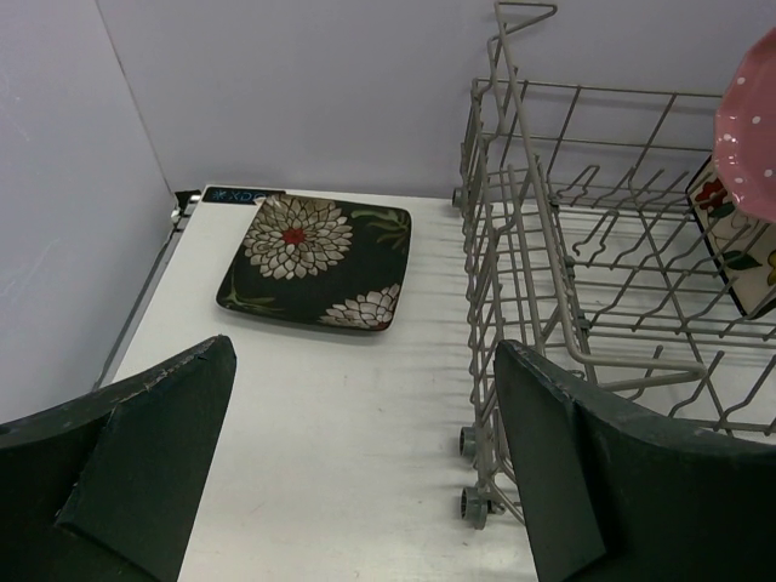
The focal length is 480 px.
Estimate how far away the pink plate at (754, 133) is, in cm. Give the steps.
Physical size ≈ 14.1 cm
Edge pixels: (744, 55), (744, 212)
Apparent size = 212 - 55 = 157 px
Depth = focal length * physical size / apparent size = 480 * 14.1 / 157 = 43.1 cm
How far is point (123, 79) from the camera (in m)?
0.53
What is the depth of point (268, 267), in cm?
55.1
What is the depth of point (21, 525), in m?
0.06
